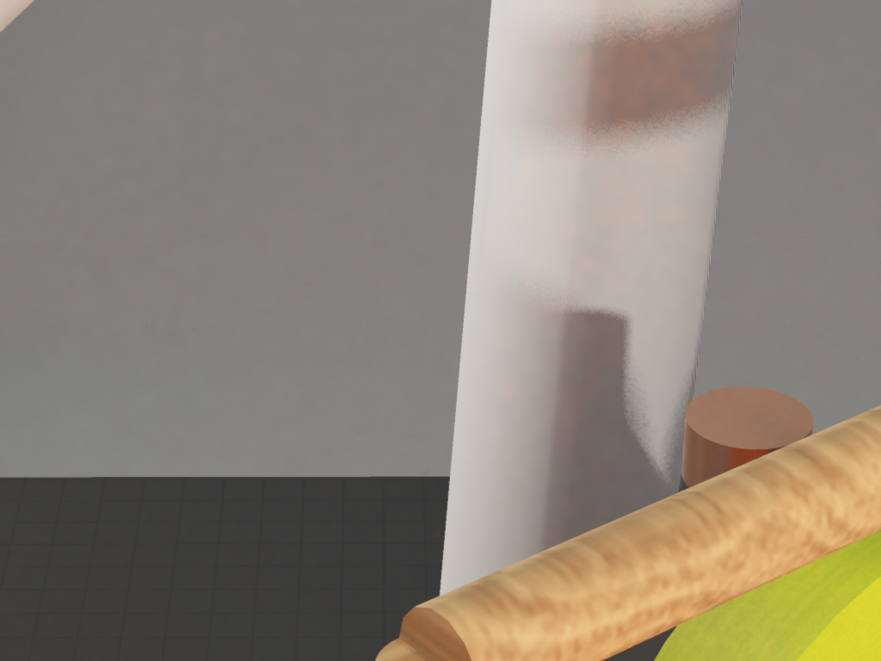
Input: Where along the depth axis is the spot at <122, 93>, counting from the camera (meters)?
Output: 3.60 metres.
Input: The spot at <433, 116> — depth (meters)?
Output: About 3.54 metres from the camera.
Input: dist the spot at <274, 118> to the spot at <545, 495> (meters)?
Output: Best guess: 2.79 metres.
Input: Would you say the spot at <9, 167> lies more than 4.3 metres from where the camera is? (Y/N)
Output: N
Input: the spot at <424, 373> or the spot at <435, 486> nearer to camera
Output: Pretty sure it's the spot at <435, 486>.
